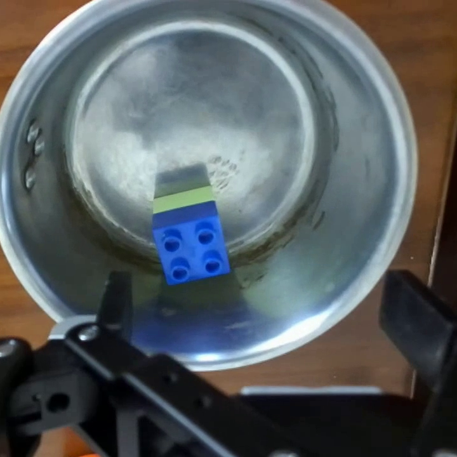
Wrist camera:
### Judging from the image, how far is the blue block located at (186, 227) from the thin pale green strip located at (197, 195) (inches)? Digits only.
1.1

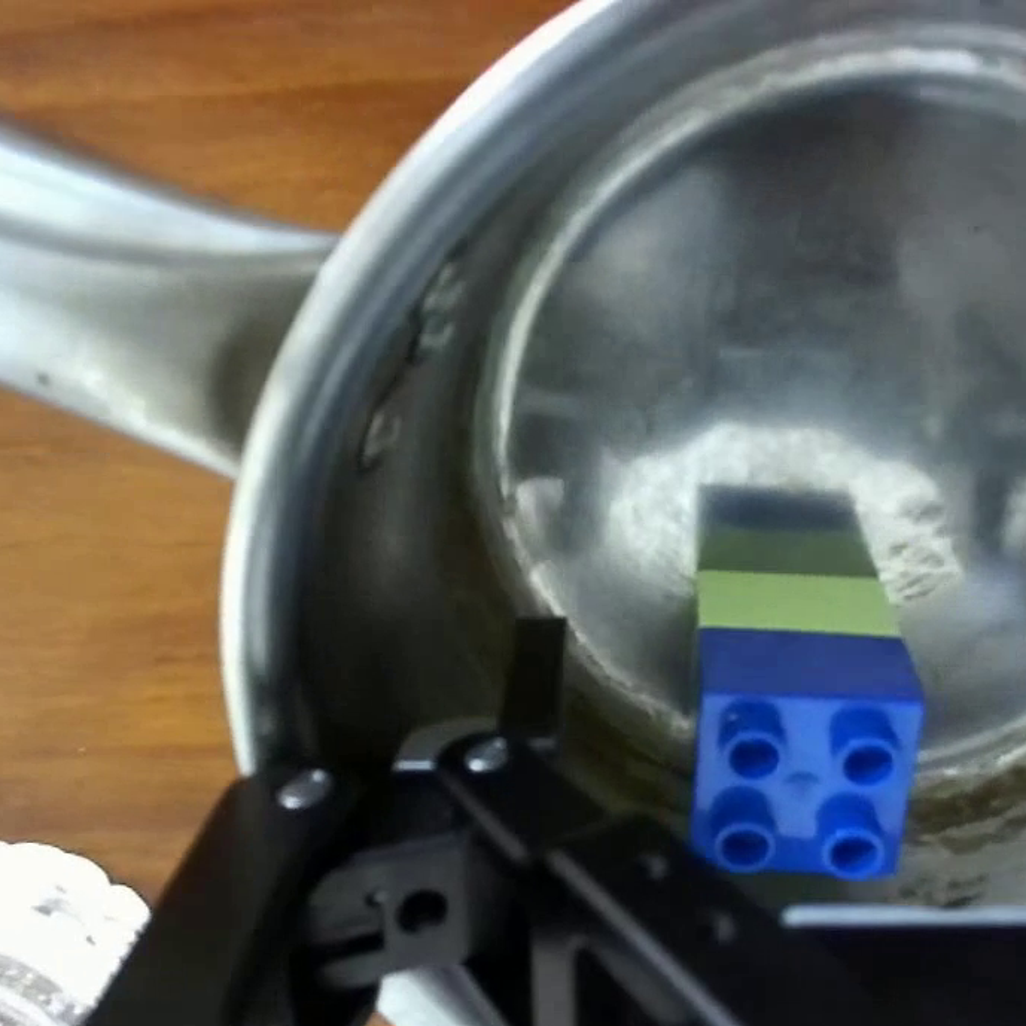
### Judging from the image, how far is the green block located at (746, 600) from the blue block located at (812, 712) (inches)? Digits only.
1.2

